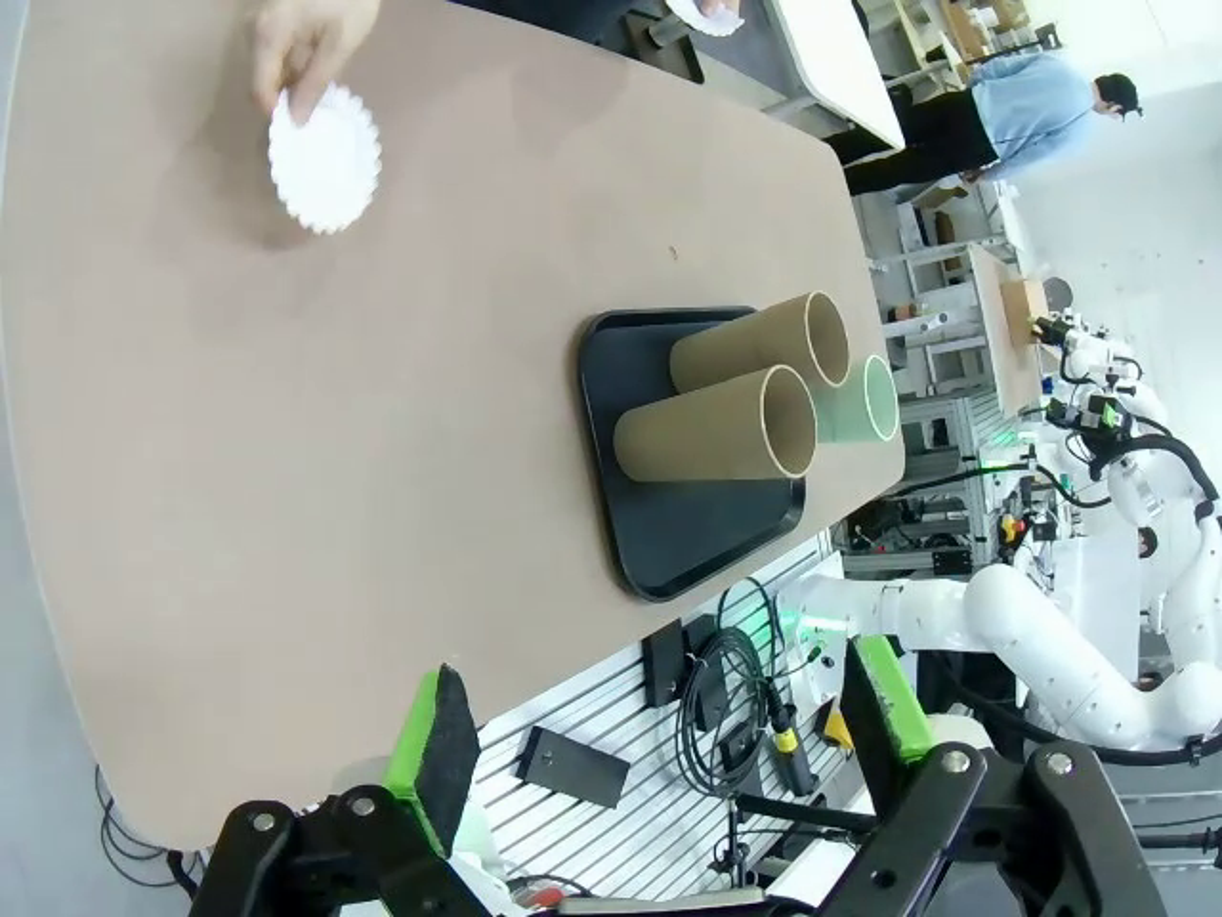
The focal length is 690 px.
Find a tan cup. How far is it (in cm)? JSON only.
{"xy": [745, 428], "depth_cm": 49.5}
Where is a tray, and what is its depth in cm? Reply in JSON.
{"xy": [676, 533], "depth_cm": 65.5}
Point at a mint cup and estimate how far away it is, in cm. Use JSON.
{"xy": [860, 411], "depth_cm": 64.0}
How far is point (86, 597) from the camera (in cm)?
29.9
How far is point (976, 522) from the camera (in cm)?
223.8
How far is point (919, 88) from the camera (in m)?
3.59
